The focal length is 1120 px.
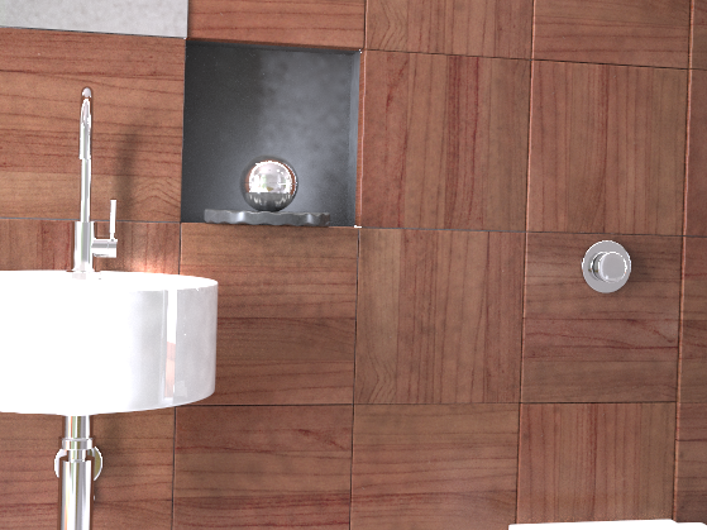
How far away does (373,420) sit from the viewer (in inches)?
80.0

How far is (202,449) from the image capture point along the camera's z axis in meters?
1.97

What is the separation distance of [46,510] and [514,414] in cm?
85

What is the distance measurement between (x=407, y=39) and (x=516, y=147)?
282 millimetres

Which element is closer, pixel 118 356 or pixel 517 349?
pixel 118 356

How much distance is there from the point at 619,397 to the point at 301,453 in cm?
61

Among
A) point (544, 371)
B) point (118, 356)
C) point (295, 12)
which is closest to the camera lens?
point (118, 356)

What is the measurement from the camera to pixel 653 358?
2.14 m

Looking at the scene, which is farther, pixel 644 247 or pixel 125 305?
pixel 644 247

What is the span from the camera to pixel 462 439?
2070 mm

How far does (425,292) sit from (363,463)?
33 cm

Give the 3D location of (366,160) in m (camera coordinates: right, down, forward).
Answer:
(0.02, -0.19, 2.00)

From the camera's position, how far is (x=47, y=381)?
150 centimetres

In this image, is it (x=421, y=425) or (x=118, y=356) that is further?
(x=421, y=425)

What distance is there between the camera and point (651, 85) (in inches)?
82.9

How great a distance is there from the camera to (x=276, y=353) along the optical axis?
1985mm

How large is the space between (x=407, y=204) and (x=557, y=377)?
432 millimetres

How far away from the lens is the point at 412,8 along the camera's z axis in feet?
6.57

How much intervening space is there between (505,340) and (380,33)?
0.61 m

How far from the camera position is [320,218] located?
6.28 ft

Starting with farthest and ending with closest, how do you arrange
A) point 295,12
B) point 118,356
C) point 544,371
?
point 544,371, point 295,12, point 118,356

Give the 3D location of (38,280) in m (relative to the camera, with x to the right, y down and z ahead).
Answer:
(-0.51, 0.02, 1.81)

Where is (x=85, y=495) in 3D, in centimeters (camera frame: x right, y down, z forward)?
(-42, 36, 175)
